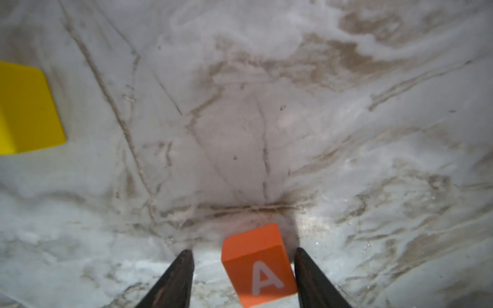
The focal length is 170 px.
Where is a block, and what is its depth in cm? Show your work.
Location: (254, 256)
Edge pixels: (228, 276), (287, 257)
Span in pixels = sqrt((287 - 228)**2 + (276 - 257)**2) = 62 px
True span ~ 3.0 cm
Distance = focal length * true span / span in pixels = 170 * 3.0 / 62 = 8.2 cm
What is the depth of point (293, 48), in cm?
6.7
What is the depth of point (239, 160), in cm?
8.0
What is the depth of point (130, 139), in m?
0.077
